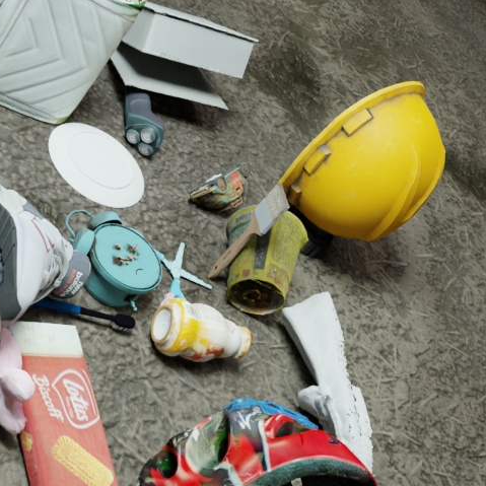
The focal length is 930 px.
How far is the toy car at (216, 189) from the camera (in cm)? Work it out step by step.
Edge pixels: (188, 201), (244, 179)
Real size across the view ≈ 7.9 cm
Size in the image = √((244 − 188)² + (201 − 179)²) = 60 px
Distance from the camera = focal length × real size ÷ size in the image = 930 × 7.9 ÷ 60 = 122.5 cm
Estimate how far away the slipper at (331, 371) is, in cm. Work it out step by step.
Edge pixels: (313, 295), (370, 472)
Real size across the view ≈ 21.0 cm
Size in the image = √((370 − 313)² + (472 − 295)²) = 186 px
Distance from the camera = focal length × real size ÷ size in the image = 930 × 21.0 ÷ 186 = 105.0 cm
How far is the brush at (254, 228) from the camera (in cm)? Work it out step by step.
Edge pixels: (284, 188), (208, 278)
Real size across the view ≈ 13.7 cm
Size in the image = √((284 − 208)² + (278 − 188)²) = 118 px
Distance from the camera = focal length × real size ÷ size in the image = 930 × 13.7 ÷ 118 = 108.0 cm
